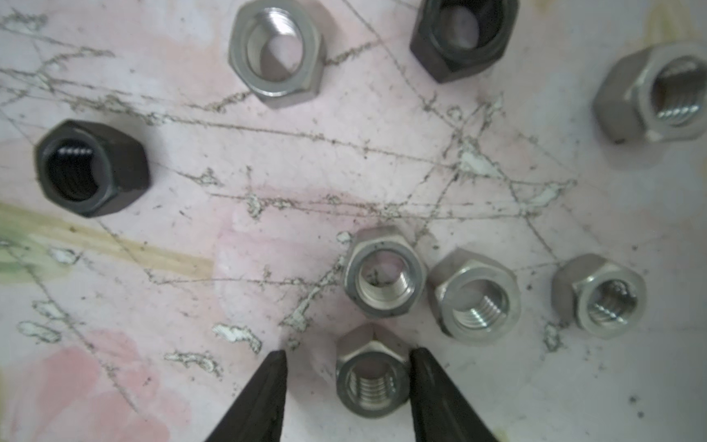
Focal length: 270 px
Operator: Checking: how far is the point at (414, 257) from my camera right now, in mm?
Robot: 81
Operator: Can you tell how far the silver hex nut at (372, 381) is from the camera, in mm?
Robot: 98
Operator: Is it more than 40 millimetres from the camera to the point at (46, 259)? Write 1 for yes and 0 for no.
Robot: 1
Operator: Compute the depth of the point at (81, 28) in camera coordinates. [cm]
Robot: 7.9
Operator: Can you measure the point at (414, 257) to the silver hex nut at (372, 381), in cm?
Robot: 4.7
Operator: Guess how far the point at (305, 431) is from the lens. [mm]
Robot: 104
